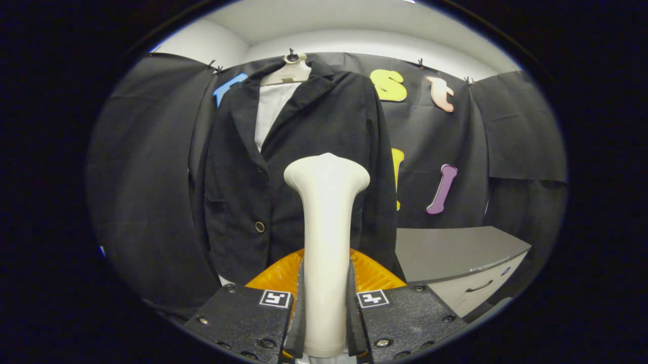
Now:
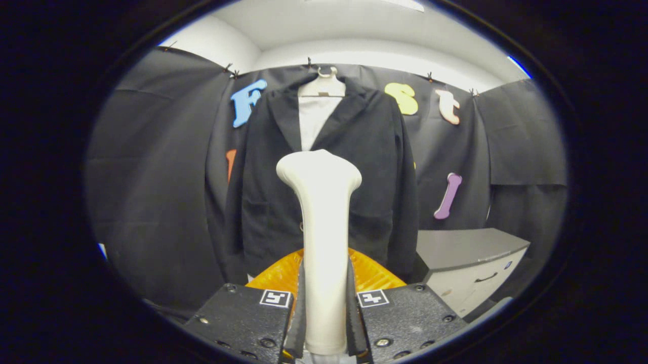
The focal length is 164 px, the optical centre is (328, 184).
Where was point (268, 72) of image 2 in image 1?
[249, 65]
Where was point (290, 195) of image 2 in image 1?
[245, 192]
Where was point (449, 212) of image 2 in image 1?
[444, 206]
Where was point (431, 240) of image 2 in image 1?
[418, 239]
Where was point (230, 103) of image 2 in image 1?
[212, 99]
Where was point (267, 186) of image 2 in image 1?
[224, 183]
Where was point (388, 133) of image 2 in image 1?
[357, 117]
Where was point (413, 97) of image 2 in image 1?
[401, 83]
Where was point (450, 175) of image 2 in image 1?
[444, 166]
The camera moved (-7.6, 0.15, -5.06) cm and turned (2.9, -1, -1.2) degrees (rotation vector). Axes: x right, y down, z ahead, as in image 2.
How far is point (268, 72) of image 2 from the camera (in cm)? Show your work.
In image 1: (249, 65)
Lens distortion: too large to triangulate
Depth by eye ≈ 77.7 cm
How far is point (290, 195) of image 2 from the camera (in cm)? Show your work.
In image 1: (245, 192)
Lens distortion: too large to triangulate
Depth by eye ≈ 33.9 cm
